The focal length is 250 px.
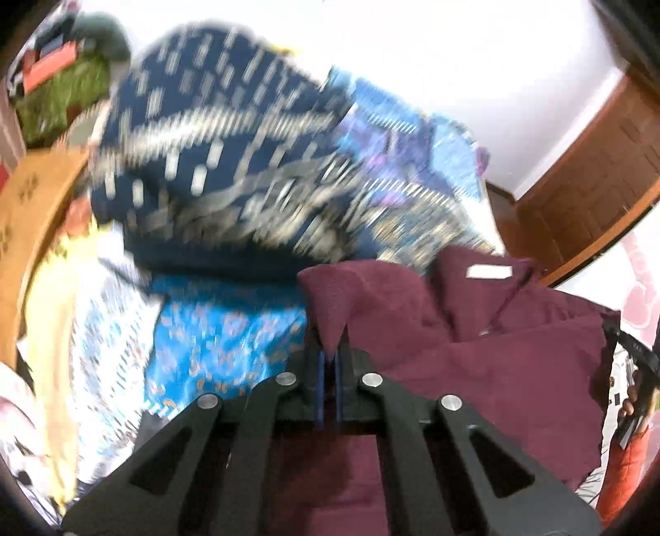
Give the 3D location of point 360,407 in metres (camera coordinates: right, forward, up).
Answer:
(0.008, 0.067, -0.042)

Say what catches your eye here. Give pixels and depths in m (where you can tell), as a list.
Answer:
- plain maroon shirt (495, 351)
- white label (489, 272): 0.302 m

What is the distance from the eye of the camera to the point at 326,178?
18.9cm

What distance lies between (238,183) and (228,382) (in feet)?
0.67

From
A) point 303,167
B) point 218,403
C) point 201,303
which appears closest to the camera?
point 218,403

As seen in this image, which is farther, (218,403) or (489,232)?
(489,232)

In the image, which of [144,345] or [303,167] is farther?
[144,345]

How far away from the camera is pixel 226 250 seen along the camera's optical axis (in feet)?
0.58

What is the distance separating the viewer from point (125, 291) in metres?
0.23

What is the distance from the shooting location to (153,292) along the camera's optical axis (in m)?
0.26

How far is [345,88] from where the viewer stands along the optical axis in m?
0.49

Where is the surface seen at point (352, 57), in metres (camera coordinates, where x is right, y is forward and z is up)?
(0.102, 0.928, 1.023)

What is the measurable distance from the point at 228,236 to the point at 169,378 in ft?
0.59

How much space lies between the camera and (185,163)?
0.395ft

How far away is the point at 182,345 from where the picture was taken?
231 millimetres

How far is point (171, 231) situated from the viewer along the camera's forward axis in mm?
144

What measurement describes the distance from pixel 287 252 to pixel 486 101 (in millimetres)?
1678

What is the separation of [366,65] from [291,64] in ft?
3.66
